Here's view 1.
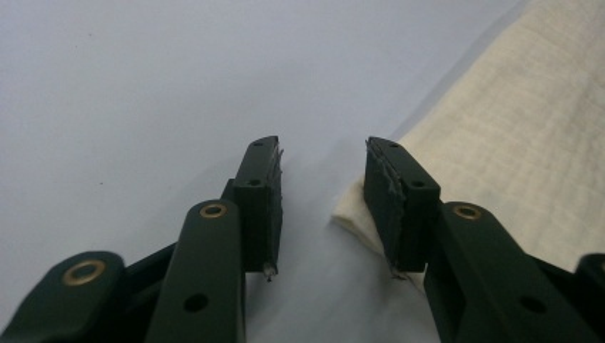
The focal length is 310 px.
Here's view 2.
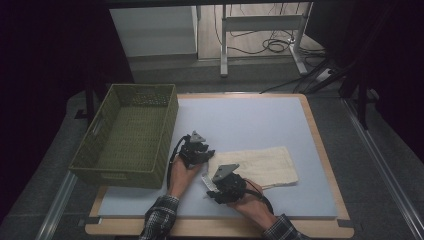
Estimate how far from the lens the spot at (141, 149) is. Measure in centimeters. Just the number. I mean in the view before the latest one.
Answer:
11.6
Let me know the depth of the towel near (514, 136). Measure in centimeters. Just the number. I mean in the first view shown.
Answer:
12.3
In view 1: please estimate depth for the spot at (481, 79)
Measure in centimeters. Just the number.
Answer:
14.2
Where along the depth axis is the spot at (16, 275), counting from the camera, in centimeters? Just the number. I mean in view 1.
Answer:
9.2
